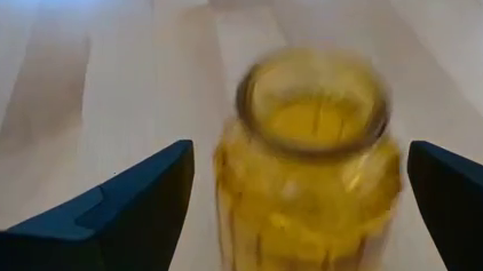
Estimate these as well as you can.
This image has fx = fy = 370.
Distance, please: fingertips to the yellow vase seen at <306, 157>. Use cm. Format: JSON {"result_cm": 1.2}
